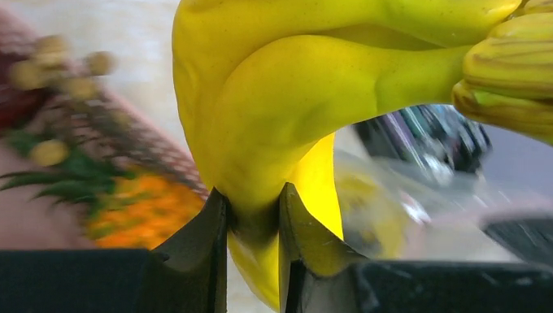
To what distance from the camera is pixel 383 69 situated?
86 mm

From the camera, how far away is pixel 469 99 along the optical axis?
0.077 metres

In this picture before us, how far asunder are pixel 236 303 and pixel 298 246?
1.167ft

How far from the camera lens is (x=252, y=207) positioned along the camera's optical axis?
5.15 inches

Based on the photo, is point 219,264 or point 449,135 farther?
point 449,135

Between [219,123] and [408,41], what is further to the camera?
[219,123]

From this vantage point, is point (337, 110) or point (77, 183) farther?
point (77, 183)

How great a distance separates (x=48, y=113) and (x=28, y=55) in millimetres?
50

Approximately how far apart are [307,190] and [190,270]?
91 millimetres

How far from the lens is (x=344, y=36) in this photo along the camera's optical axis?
91mm

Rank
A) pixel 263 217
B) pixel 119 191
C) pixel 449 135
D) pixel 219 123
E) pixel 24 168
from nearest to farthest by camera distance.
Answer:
pixel 219 123, pixel 263 217, pixel 119 191, pixel 24 168, pixel 449 135

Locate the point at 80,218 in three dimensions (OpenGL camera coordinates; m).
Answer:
(-0.189, -0.060, -0.330)

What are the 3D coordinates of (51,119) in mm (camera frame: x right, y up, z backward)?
(-198, 33, -295)

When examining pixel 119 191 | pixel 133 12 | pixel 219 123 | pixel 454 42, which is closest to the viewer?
pixel 454 42

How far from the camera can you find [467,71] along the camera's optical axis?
75 mm

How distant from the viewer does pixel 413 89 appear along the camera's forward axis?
0.085 metres

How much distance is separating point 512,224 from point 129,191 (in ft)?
0.973

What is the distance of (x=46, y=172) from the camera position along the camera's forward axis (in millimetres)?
286

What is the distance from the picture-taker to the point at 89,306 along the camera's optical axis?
0.103 feet

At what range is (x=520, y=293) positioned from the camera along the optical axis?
0.033 meters

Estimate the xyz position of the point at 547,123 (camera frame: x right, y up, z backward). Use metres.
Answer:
(0.053, 0.007, -0.071)

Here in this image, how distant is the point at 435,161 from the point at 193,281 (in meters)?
0.645

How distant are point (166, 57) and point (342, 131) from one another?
0.309 metres
